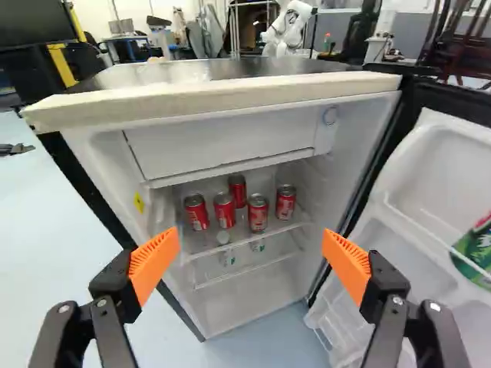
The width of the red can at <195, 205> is 0.048 m.
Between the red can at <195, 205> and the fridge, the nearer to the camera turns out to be the fridge.
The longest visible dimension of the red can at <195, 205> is 0.107 m.
